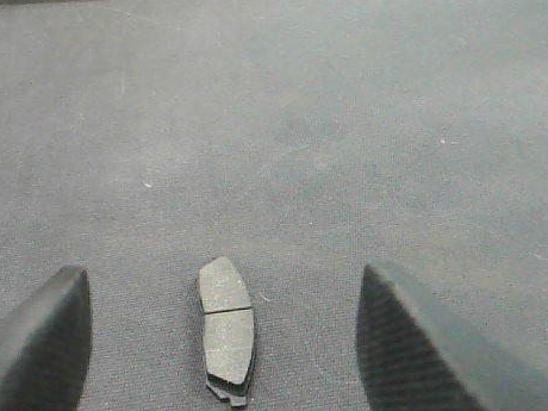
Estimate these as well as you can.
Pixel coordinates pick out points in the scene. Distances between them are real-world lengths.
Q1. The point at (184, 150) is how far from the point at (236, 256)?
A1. 14.5 cm

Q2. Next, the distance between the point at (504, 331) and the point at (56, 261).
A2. 31.7 cm

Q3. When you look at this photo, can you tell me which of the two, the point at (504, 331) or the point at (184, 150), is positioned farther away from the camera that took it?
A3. The point at (184, 150)

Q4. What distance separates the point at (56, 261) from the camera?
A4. 44.1 cm

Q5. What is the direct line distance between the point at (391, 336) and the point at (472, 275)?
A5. 35.7 cm

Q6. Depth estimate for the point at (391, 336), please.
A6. 10.7 cm

